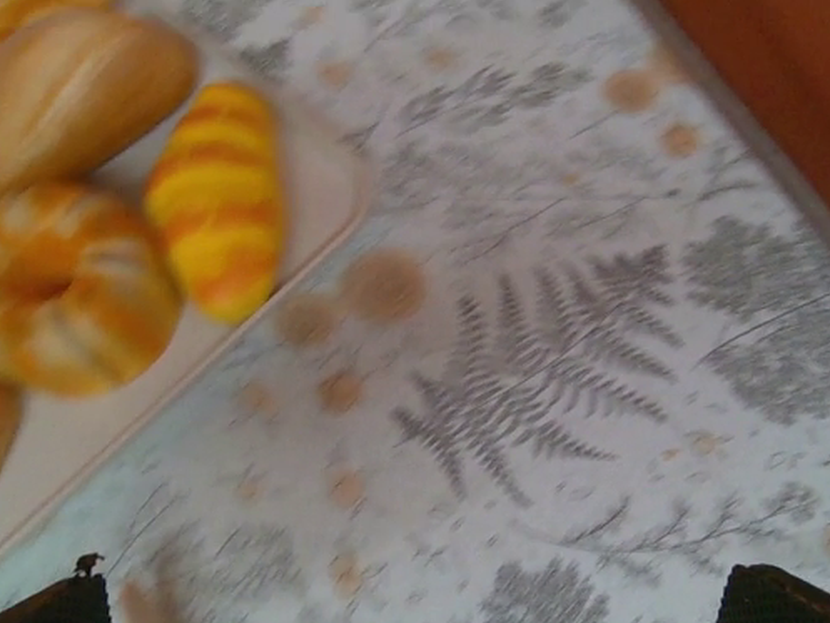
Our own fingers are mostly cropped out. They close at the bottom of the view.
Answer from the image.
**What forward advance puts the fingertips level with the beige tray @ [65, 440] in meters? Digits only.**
0.167

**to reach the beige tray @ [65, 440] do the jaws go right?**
no

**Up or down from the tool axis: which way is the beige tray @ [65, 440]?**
down

